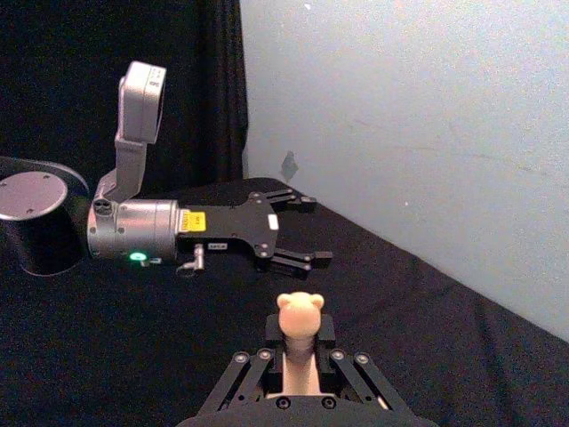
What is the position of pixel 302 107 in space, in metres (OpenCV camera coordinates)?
(0.042, -0.221, 0.725)

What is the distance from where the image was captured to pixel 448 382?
0.338m

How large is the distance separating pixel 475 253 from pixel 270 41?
0.602 meters

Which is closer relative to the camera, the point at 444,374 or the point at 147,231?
the point at 147,231

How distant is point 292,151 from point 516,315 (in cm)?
51.8

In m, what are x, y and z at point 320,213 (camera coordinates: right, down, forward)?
(0.075, -0.001, 0.686)

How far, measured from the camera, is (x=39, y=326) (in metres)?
0.377

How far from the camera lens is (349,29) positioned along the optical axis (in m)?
0.574

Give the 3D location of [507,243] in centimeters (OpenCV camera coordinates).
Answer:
(27.9, 3.7, 43.0)

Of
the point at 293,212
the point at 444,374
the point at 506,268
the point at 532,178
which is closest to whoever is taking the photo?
the point at 444,374

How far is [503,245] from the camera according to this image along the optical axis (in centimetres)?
43.5

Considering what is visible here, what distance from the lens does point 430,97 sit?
479 mm

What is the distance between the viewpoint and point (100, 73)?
2.541 ft

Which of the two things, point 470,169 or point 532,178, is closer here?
point 532,178

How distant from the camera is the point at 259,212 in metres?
0.355

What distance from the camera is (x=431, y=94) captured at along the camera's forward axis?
477 mm

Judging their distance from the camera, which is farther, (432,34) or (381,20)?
(381,20)

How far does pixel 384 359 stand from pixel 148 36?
0.818m

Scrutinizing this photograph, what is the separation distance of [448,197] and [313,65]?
14.27 inches

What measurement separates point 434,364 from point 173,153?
2.587 ft

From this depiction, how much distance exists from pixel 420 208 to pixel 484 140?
136 millimetres

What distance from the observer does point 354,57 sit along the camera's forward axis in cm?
57.9

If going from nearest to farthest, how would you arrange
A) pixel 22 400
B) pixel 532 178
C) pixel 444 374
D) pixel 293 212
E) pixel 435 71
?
pixel 22 400, pixel 444 374, pixel 532 178, pixel 435 71, pixel 293 212
